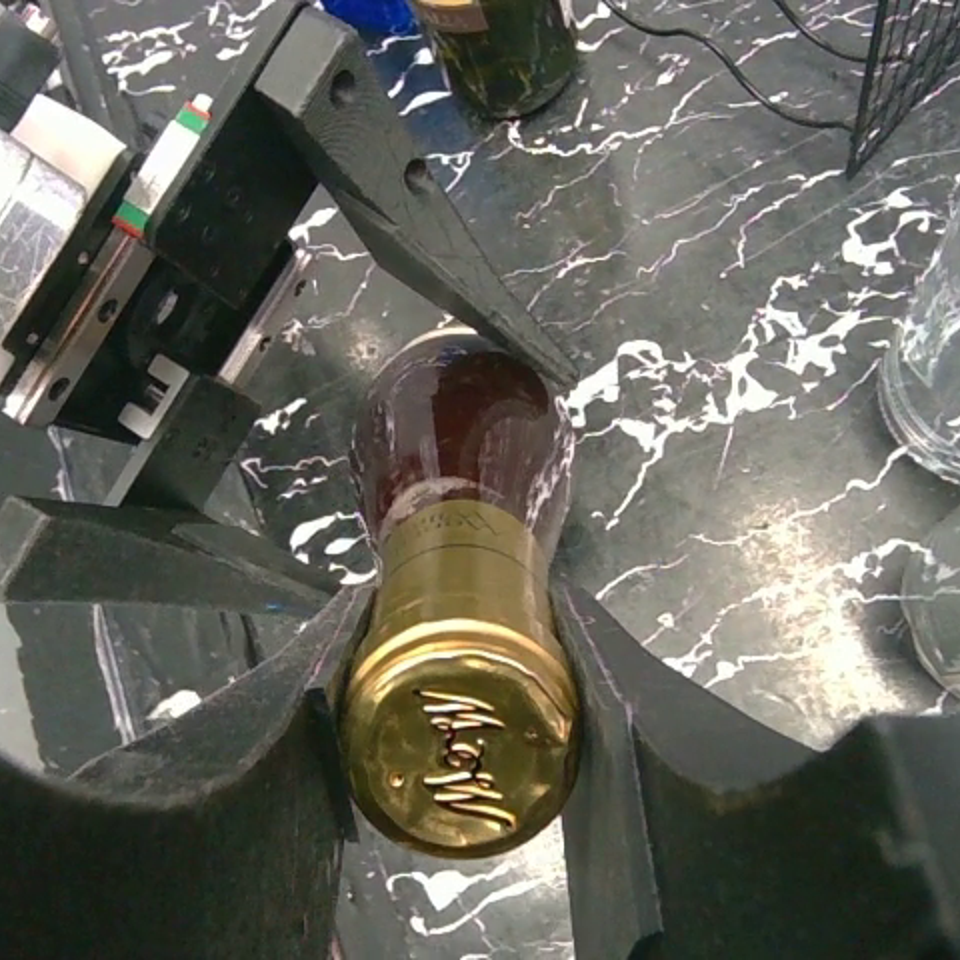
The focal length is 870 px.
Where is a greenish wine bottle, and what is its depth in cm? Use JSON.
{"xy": [503, 41], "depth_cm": 40.4}
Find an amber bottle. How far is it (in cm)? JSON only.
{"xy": [461, 691], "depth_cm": 10.3}
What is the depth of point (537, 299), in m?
0.431
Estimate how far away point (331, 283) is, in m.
0.465
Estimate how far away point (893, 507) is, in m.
0.367
